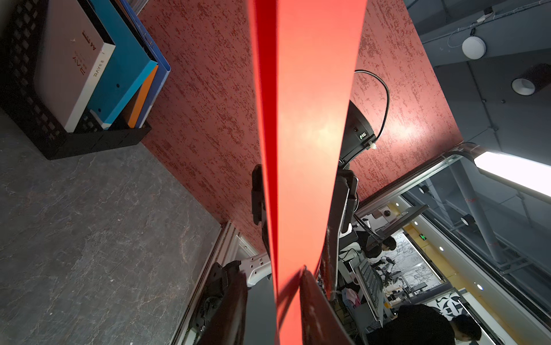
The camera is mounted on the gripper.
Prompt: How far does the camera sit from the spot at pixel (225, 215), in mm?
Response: Depth: 869mm.

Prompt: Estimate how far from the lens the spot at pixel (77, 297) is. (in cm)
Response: The spot at pixel (77, 297) sits about 36.4cm away.

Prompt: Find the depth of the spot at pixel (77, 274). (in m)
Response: Around 0.382m.

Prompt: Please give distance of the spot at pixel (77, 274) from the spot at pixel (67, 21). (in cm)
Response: Roughly 44.6cm in a straight line.

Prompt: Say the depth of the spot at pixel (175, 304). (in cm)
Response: It's about 49.9cm away.

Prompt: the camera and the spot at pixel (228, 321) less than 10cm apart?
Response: yes

